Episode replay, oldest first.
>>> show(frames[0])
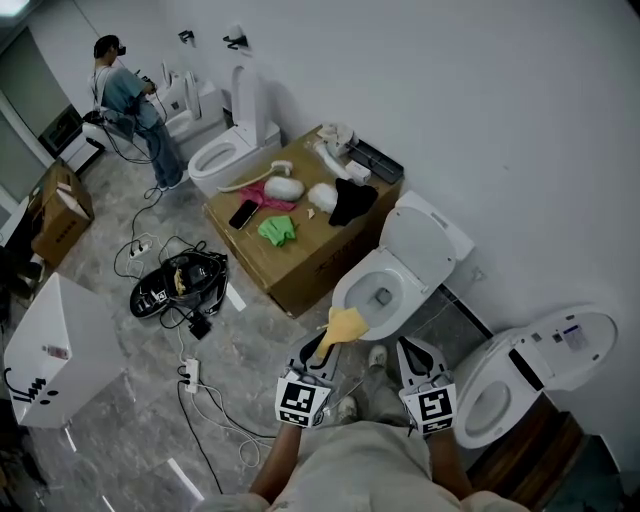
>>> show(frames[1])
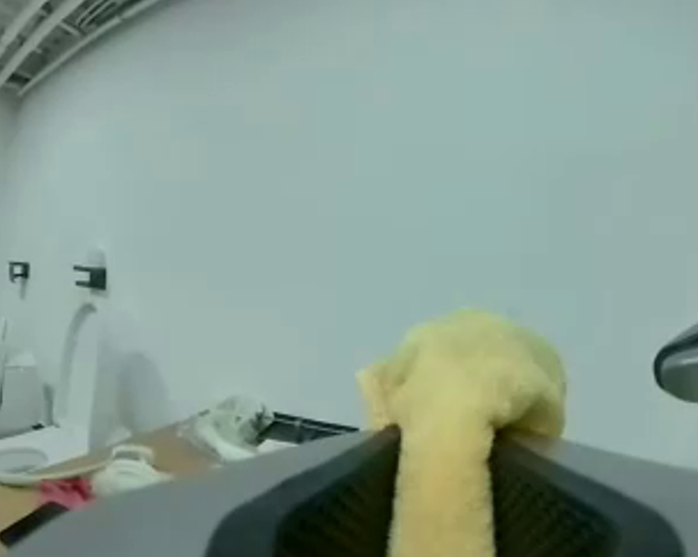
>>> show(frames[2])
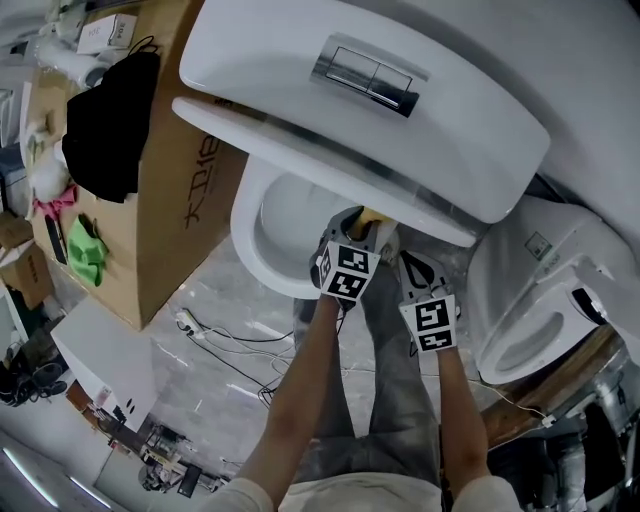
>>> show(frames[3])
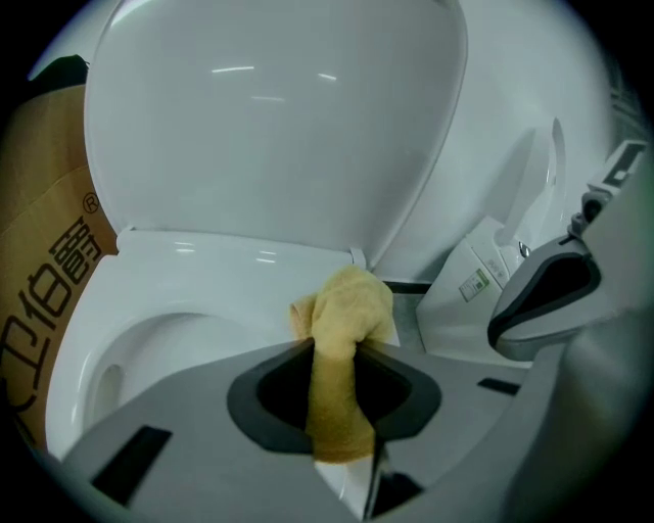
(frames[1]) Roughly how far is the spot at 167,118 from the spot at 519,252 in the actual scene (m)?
1.46

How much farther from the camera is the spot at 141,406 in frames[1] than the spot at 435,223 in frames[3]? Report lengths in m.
0.89

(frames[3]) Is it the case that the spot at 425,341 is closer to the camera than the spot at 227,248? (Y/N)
N.

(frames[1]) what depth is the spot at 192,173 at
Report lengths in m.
1.25

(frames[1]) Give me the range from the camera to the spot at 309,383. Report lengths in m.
1.01

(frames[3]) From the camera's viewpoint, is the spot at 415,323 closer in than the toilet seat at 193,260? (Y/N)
N.

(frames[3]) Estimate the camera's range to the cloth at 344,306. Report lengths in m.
0.10

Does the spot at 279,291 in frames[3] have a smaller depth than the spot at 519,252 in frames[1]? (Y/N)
Y.

